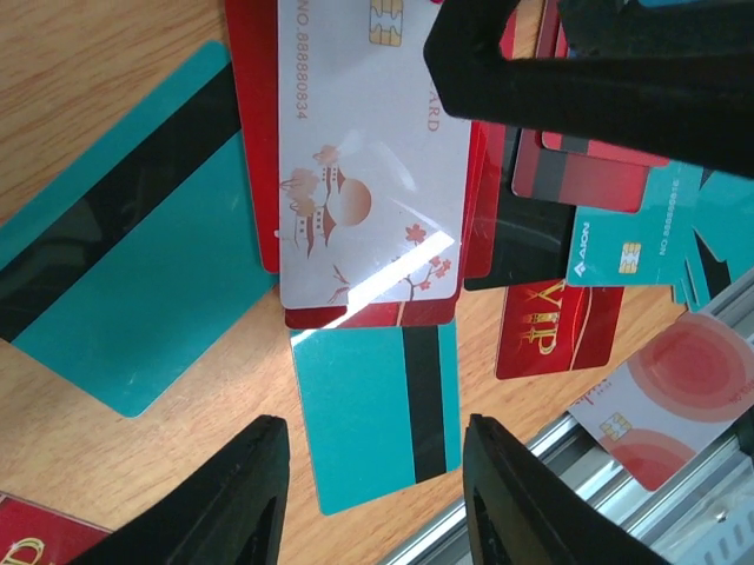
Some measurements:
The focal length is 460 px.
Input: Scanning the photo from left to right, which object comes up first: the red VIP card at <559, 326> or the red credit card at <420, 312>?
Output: The red credit card.
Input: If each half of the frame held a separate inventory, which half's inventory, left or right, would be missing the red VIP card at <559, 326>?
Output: Left.
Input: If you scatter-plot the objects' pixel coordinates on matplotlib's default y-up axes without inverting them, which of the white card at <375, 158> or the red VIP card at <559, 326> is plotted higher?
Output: The red VIP card.
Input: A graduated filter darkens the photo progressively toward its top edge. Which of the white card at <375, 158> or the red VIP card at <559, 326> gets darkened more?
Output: The white card.
